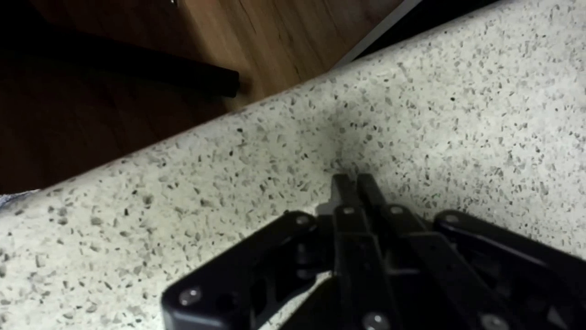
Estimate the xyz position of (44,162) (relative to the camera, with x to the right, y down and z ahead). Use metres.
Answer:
(-0.659, -0.007, 0.882)

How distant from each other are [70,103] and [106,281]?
0.957 meters

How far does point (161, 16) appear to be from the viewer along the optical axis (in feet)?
3.173

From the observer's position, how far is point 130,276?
0.148m

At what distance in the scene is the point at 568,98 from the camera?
0.236 m

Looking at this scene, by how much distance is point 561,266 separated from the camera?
9.6 centimetres

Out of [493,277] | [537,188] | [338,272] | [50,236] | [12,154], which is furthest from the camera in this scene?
[12,154]

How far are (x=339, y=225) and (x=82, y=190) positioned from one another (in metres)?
0.113

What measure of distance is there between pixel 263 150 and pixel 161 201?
0.179 ft

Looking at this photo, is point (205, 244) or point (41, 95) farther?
point (41, 95)

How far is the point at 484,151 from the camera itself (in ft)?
0.691

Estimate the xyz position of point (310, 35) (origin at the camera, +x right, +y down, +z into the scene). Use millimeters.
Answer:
(50, -422, 1088)

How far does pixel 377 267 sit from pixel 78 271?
127mm

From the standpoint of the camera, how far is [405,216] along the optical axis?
125mm

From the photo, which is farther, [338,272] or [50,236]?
[50,236]

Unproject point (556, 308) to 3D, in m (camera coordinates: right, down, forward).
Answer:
(0.072, 0.039, 0.092)

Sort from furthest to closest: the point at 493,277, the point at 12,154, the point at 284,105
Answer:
the point at 12,154, the point at 284,105, the point at 493,277

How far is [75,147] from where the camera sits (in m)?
0.908

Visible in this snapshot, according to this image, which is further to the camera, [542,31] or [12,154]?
[12,154]

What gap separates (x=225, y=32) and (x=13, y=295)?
39.08 inches

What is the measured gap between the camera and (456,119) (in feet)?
0.680

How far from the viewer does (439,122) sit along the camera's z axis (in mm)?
204

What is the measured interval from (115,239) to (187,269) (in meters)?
0.034
